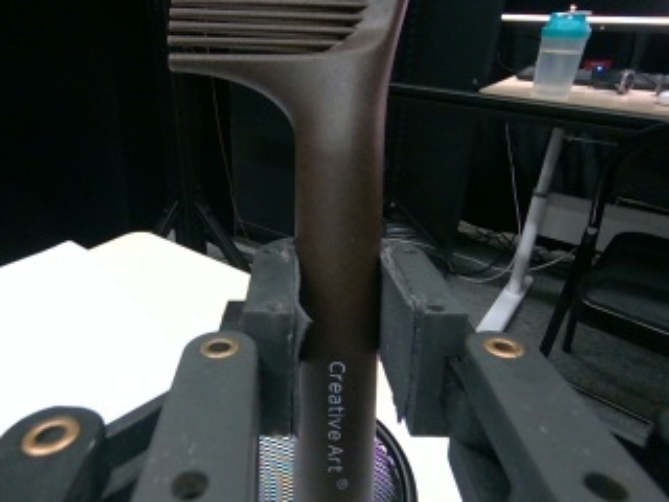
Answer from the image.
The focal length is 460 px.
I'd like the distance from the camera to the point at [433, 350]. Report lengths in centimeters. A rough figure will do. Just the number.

7

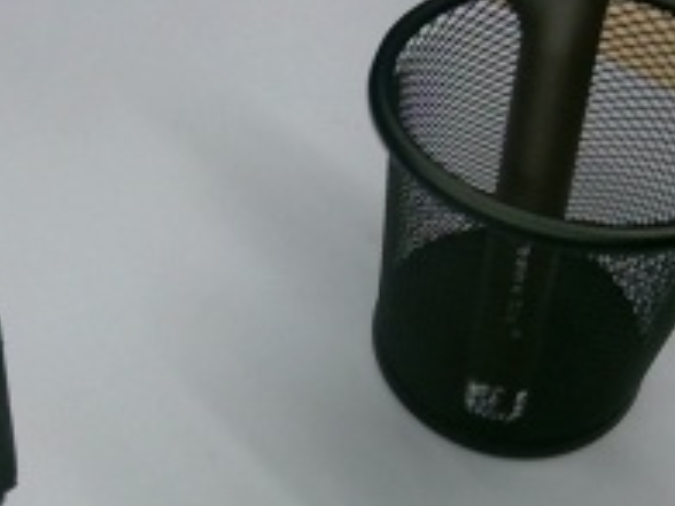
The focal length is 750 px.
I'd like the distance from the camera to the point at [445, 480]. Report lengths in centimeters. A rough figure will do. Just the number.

21

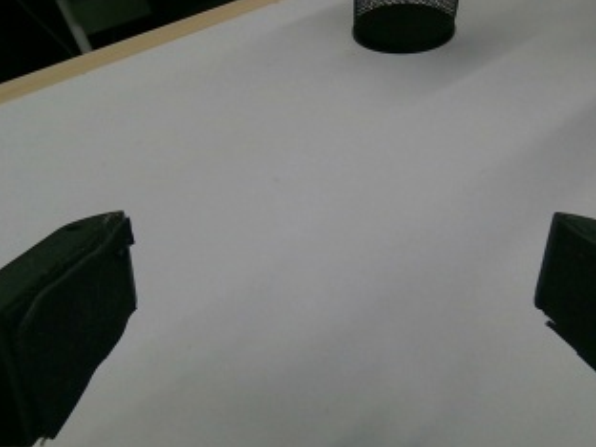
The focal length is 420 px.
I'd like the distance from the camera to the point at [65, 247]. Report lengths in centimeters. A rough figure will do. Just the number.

8

